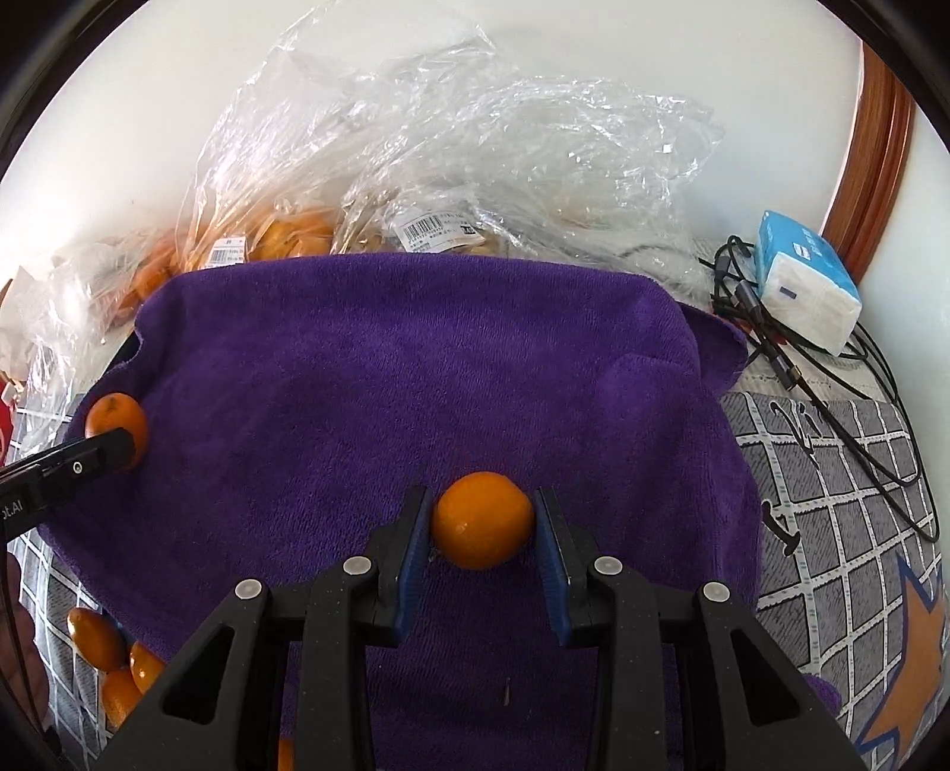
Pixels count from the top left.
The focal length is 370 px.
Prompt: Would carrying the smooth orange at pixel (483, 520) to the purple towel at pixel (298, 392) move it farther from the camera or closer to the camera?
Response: Farther

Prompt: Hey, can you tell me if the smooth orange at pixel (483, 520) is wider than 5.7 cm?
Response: No

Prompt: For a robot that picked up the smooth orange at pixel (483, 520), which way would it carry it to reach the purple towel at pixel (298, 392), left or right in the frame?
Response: Left

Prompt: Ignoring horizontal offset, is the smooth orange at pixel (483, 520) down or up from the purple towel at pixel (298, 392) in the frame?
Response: Down

